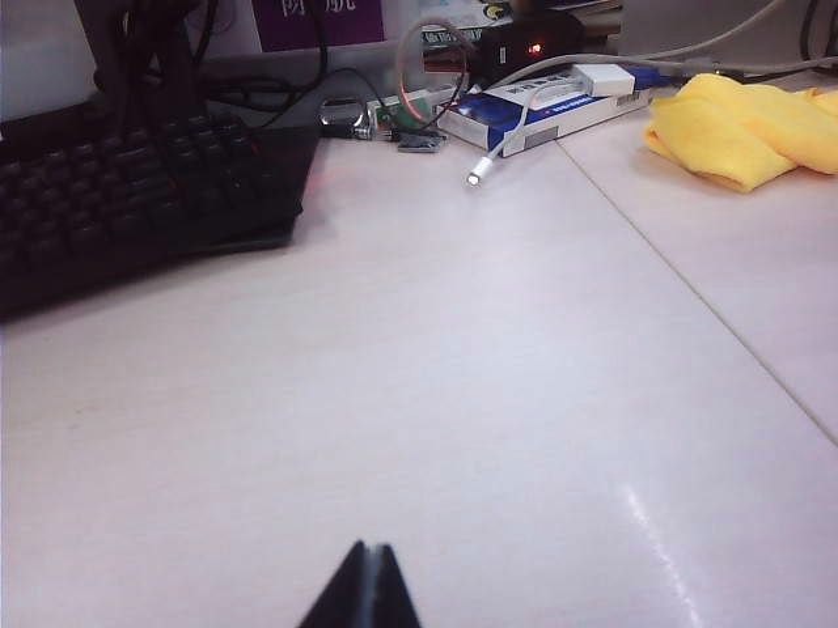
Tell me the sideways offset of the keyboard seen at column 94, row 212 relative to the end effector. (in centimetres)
left by 20.4
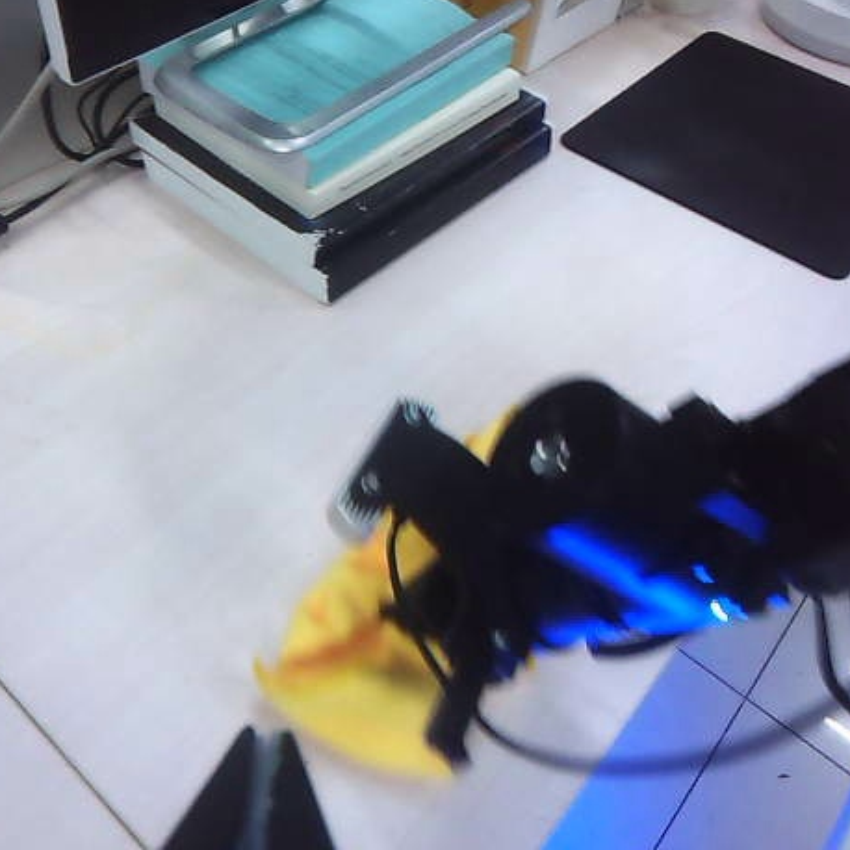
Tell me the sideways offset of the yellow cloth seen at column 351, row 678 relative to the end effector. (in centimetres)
right by 0.9
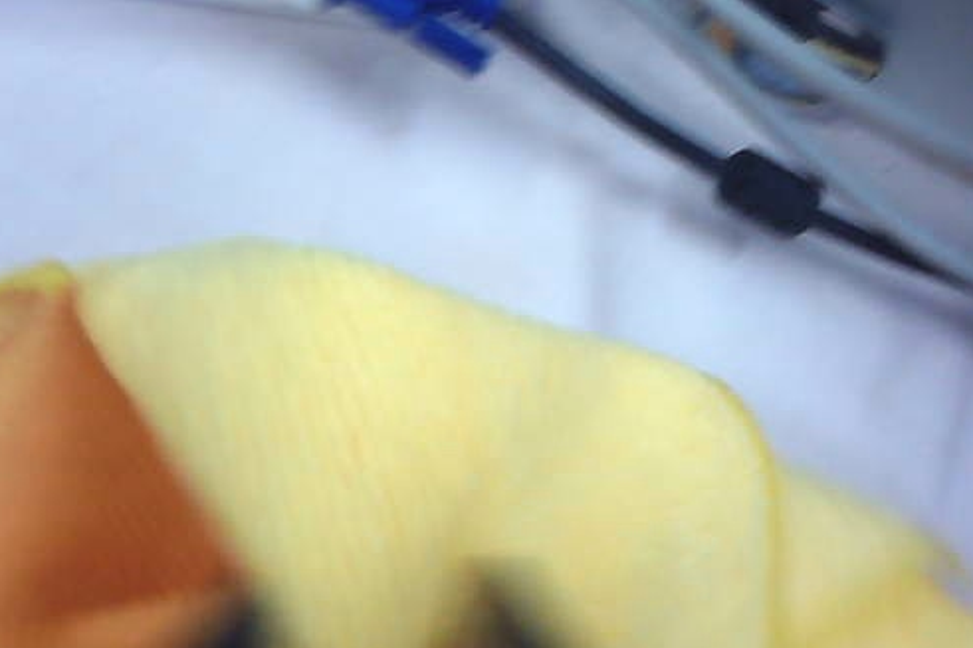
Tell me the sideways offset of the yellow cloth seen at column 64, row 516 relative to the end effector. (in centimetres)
left by 5.0
